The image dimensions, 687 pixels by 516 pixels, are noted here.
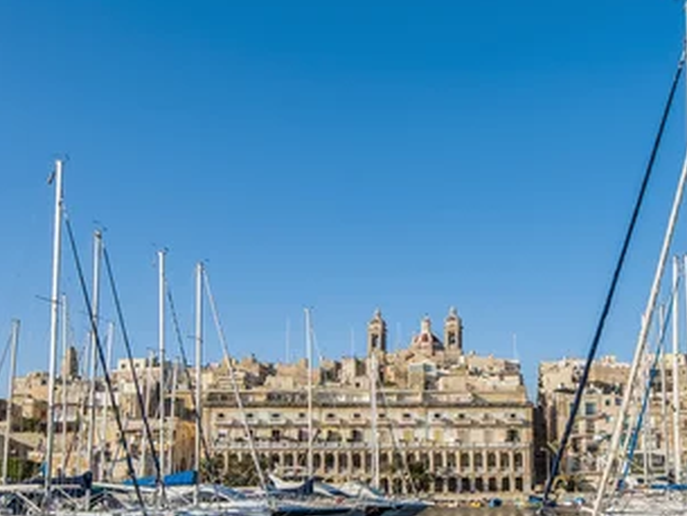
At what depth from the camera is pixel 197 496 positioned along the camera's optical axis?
47965 millimetres

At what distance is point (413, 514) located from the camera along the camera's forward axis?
73.4m

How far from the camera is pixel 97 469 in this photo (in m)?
67.7

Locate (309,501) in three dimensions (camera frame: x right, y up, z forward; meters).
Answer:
(-2.16, -15.75, 62.34)

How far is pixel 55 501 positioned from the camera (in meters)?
42.7

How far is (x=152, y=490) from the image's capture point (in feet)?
163

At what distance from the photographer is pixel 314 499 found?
6440 cm

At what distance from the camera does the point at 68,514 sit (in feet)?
124

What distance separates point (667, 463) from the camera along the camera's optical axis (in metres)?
64.4

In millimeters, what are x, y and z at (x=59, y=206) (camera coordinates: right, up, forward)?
(-11466, 2027, 41149)

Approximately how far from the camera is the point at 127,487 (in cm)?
5019

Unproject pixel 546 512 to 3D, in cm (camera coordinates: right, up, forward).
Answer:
(521, -656, 2429)
